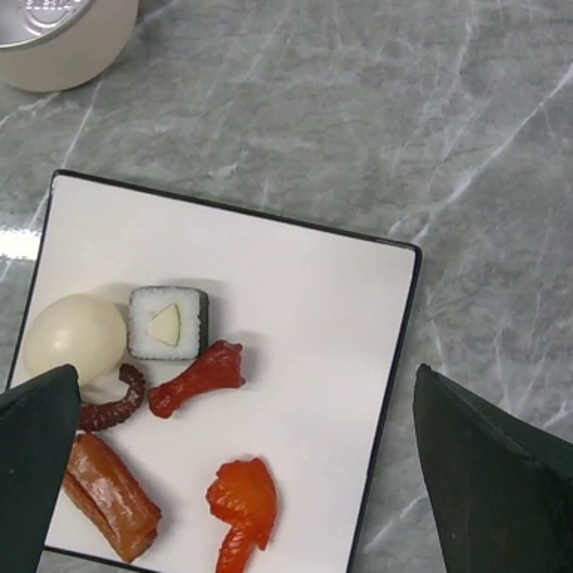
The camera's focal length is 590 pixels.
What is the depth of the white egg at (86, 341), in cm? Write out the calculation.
True size ≈ 5.2 cm
Opposite edges: (29, 329), (124, 349)
Apparent size = √((124 - 29)² + (349 - 329)²) = 97 px
Distance = focal length × true size / apparent size = 590 × 5.2 / 97 = 31.6 cm
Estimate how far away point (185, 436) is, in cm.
33.8
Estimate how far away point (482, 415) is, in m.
0.108
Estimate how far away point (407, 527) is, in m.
0.341
